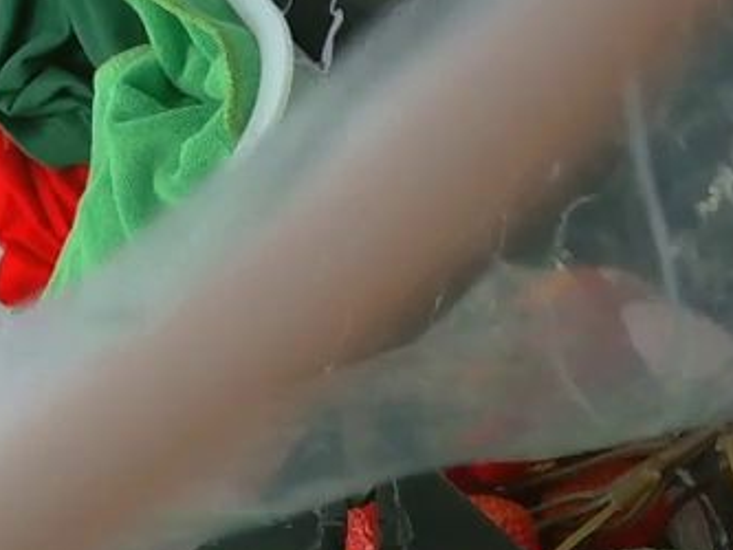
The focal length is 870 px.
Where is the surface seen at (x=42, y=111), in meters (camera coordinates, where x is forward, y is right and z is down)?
(0.478, -0.178, -0.090)

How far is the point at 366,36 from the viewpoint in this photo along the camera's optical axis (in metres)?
0.437

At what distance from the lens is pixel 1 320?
0.489 meters

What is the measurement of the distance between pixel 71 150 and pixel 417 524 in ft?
1.415

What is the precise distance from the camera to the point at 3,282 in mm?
502

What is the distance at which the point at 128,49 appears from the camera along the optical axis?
1.312 feet

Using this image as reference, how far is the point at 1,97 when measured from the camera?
1.587 ft

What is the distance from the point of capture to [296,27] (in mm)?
481

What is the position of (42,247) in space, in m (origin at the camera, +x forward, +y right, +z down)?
(0.489, -0.183, -0.015)

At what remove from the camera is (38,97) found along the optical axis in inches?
18.63

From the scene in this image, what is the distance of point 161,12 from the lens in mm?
356

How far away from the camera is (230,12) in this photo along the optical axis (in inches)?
12.84

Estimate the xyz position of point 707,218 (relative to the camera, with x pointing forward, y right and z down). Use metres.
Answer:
(0.290, 0.115, -0.019)
